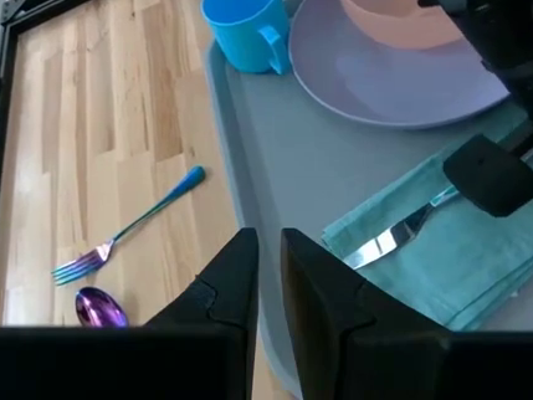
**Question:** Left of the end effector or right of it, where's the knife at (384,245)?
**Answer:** right

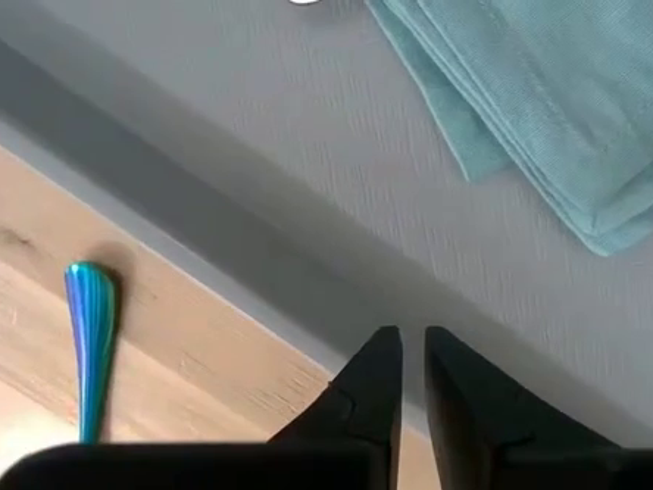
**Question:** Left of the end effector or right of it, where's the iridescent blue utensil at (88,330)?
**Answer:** left

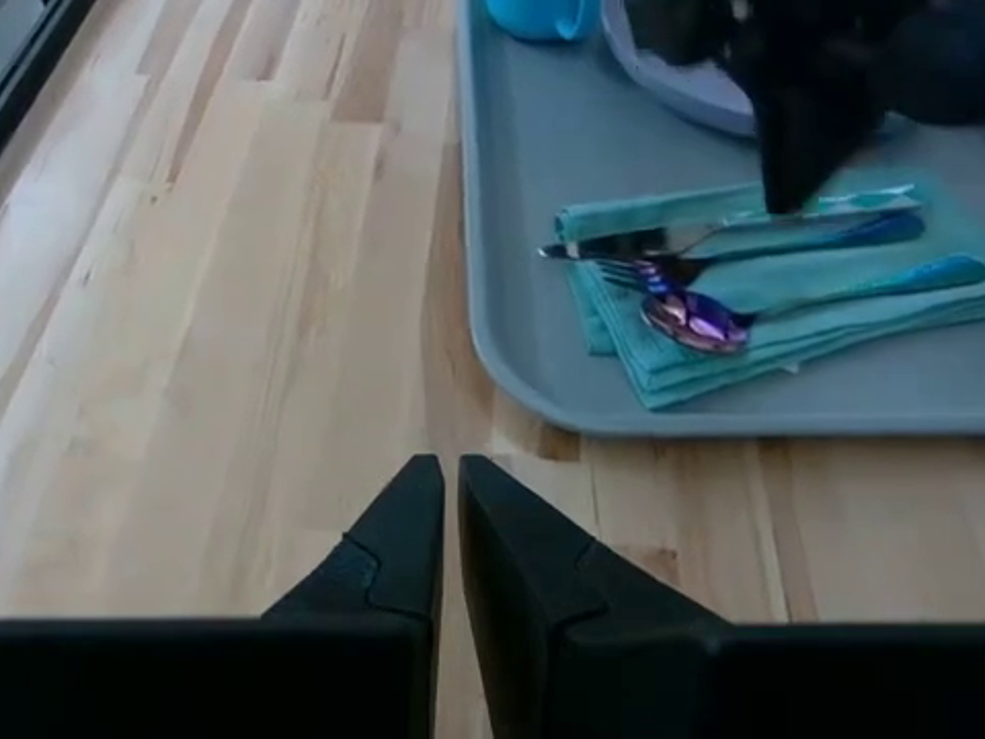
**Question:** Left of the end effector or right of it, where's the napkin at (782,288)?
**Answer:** right

